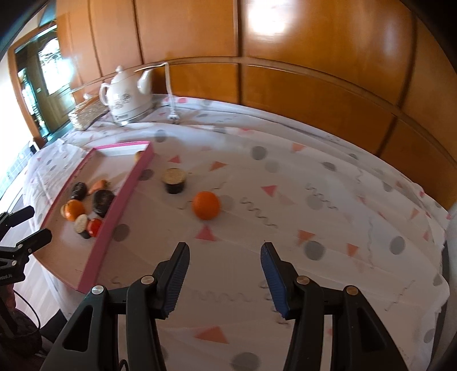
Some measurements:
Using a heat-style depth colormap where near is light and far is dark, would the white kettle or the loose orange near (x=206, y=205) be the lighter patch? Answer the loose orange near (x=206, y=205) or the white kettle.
the loose orange

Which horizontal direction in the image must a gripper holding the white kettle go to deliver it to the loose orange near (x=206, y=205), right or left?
right

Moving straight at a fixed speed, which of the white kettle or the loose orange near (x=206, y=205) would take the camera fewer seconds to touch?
the loose orange

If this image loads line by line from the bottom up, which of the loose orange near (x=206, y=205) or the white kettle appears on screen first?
the loose orange

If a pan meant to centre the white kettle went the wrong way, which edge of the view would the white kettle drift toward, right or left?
left

